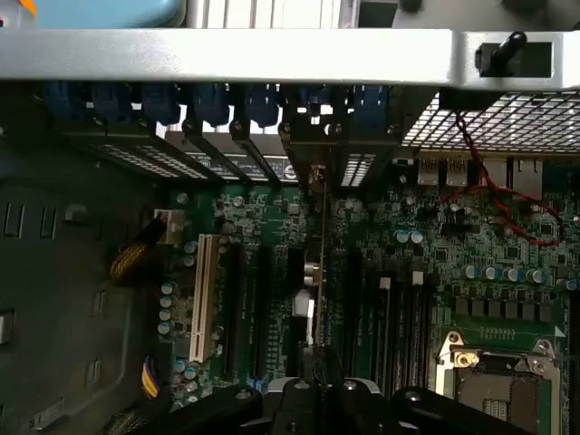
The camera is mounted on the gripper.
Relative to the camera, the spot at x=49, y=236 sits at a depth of 16.1 cm.
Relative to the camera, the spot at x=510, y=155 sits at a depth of 20.8 cm.
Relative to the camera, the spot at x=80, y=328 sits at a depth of 18.6 cm.
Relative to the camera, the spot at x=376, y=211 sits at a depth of 24.7 cm.
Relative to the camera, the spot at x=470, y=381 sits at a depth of 23.0 cm.
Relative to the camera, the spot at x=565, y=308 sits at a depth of 23.0 cm.
